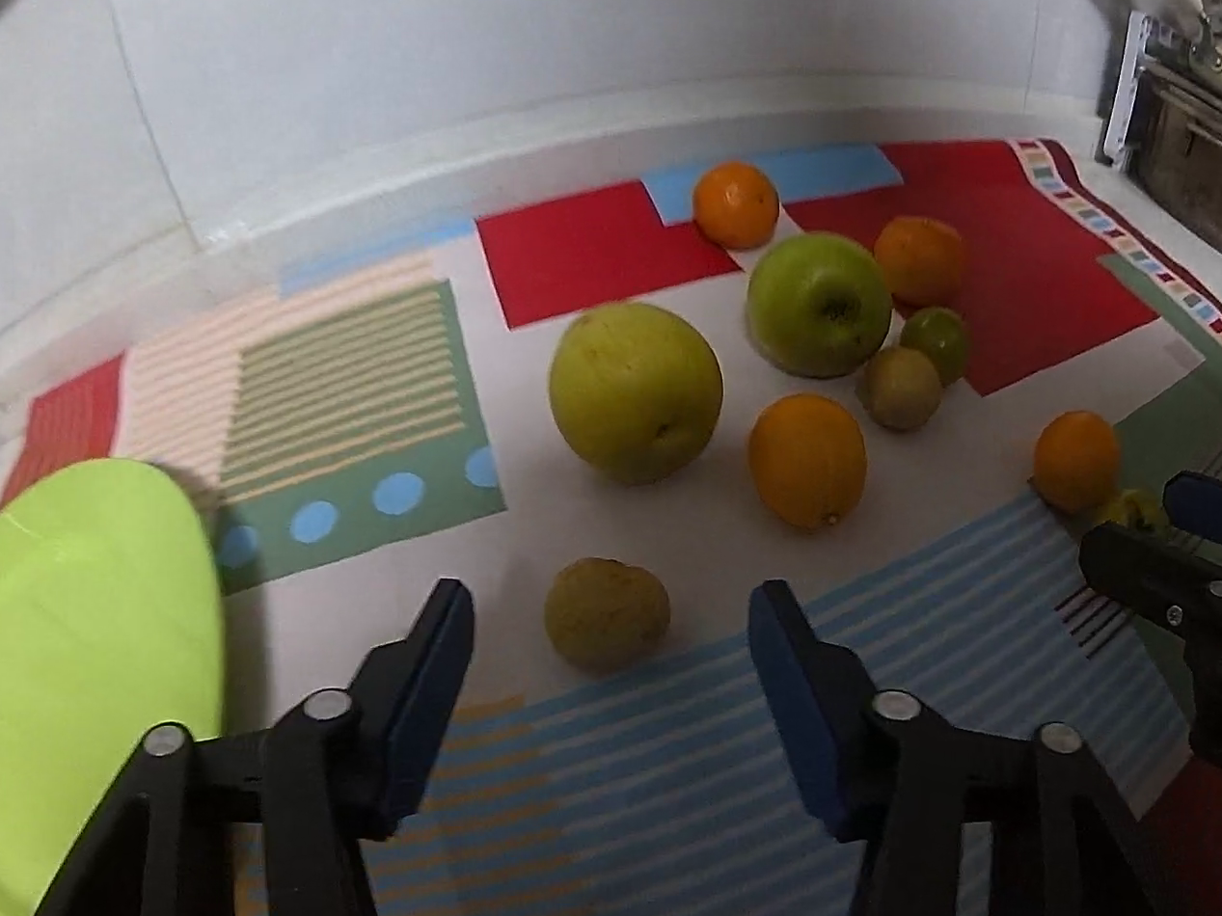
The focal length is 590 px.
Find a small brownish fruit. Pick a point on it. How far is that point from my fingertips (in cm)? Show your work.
Where the fingertips would meet: pixel (609, 594), depth ≈ 13.1 cm
Small brownish fruit: pixel (607, 614), depth ≈ 12.5 cm
Ahead = object depth − fingertip depth = 12.5 − 13.1 = -0.6 cm
Right of the fingertips ≈ -0.1 cm
Down from the fingertips ≈ 0.3 cm
Distance = √(ahead² + right² + down²) = √((-0.6)² + (-0.1)² + 0.3²) = 0.7 cm
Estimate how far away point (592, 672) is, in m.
0.14
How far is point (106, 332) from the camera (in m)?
0.23
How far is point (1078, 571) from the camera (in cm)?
13.6
